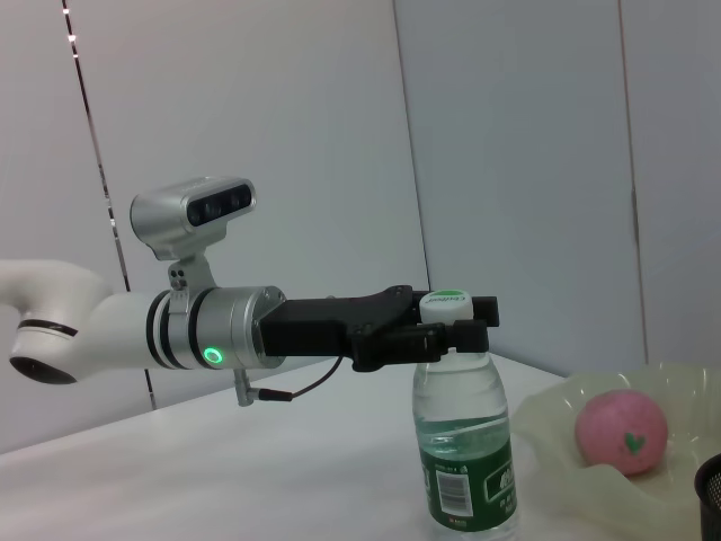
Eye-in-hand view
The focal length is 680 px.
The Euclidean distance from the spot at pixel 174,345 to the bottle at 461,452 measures 208 mm.
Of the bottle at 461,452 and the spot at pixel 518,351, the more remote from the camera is the spot at pixel 518,351.
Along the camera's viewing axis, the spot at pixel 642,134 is 589 mm out.
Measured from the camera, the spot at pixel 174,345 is 475 mm away.
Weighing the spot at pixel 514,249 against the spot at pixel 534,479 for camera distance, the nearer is the spot at pixel 534,479.
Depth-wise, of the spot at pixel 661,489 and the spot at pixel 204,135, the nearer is the spot at pixel 661,489.
